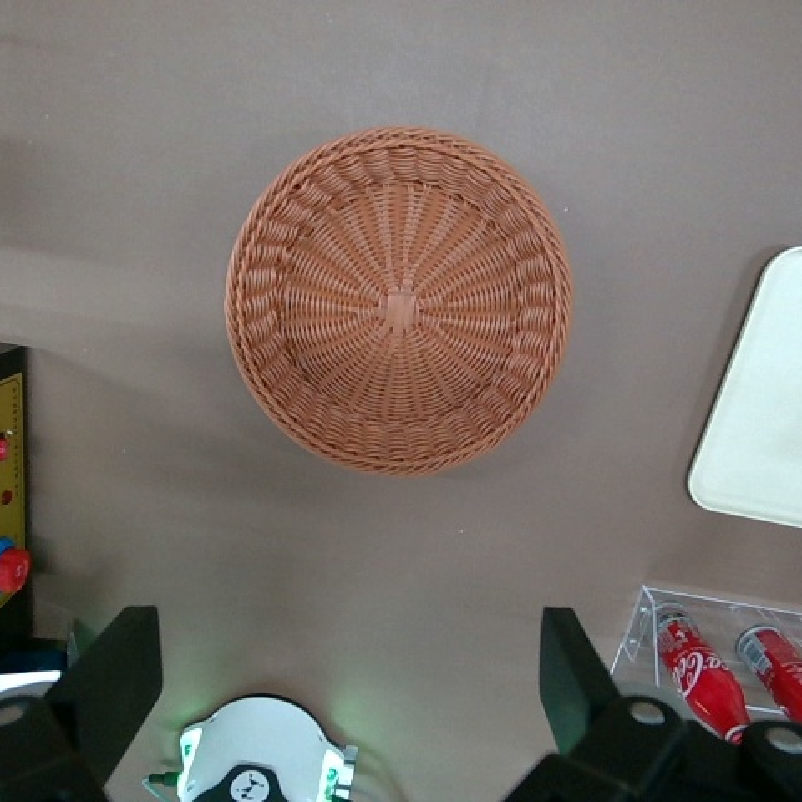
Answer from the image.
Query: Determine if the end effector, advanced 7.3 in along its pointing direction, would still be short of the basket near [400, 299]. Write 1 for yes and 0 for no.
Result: 1
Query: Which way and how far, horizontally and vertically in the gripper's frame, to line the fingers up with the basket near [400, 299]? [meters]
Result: Right by 0.011 m and up by 0.080 m
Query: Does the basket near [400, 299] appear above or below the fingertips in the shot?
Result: Above
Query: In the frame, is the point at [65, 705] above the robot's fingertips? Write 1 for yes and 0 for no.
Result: 0
